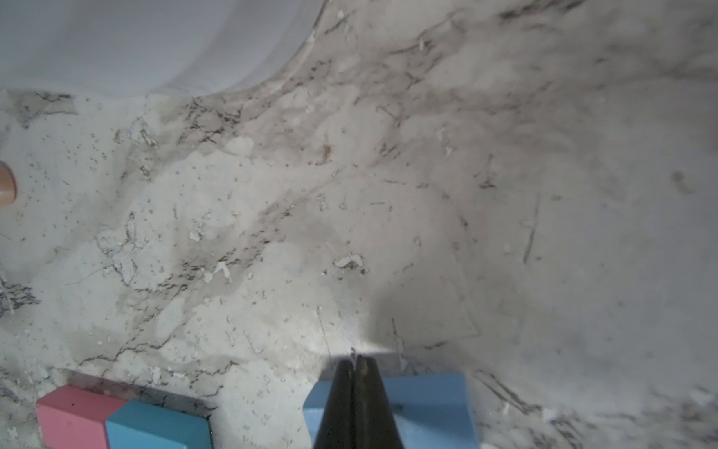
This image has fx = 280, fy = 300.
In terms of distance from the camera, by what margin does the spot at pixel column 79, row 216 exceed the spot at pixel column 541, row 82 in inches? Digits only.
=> 2.5
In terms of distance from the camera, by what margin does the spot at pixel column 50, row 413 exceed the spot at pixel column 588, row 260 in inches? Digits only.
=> 2.7
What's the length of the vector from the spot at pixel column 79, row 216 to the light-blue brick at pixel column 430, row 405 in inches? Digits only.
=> 7.6
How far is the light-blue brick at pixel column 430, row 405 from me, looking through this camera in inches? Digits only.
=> 3.7
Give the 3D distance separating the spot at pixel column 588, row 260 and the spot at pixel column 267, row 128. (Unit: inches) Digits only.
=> 4.6
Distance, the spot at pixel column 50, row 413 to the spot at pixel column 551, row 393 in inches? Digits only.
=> 10.1
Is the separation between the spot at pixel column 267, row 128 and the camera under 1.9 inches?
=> nope
